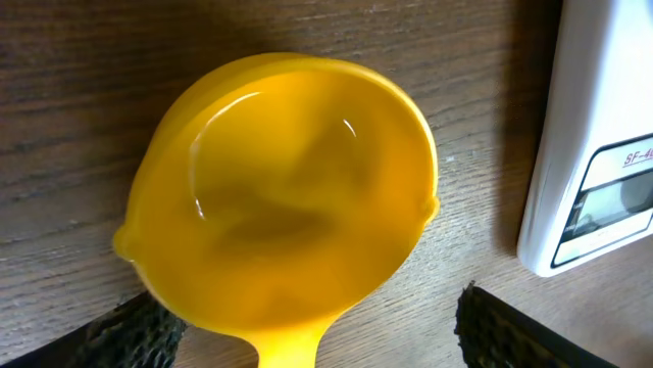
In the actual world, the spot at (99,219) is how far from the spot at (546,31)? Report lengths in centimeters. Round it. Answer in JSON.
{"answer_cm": 15}
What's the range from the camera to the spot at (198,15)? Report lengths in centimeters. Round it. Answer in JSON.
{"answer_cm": 8}
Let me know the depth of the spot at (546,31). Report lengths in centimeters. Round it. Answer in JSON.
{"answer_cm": 12}
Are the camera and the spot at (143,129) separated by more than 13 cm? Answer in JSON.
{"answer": false}
